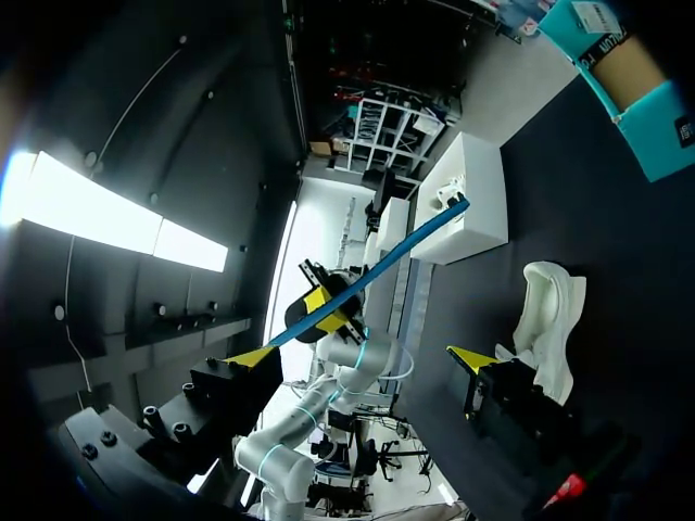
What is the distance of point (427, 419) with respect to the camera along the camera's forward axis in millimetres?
654

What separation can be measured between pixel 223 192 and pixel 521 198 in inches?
157.85

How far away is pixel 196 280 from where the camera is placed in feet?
9.437

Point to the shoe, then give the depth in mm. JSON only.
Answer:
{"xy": [548, 327], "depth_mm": 231}

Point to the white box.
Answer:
(472, 210)

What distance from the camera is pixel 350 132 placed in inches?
137.20

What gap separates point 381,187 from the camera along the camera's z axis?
3840 mm

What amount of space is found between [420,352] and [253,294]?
4575mm

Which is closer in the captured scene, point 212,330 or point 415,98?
point 415,98

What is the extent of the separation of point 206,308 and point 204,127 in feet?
9.645

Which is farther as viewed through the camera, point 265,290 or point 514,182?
point 265,290

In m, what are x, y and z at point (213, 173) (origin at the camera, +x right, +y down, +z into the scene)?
(-2.299, -1.435, 2.711)

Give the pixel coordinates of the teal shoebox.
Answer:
(635, 98)

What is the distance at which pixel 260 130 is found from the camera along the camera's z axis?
349.6 centimetres

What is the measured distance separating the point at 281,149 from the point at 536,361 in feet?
16.740

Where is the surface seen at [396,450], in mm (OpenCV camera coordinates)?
(446, 2502, 2334)

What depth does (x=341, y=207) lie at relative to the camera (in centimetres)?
493.0

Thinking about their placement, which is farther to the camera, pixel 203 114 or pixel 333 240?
pixel 333 240

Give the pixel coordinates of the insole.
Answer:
(375, 272)

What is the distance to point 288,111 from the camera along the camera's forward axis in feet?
10.716

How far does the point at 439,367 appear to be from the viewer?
27.52 inches
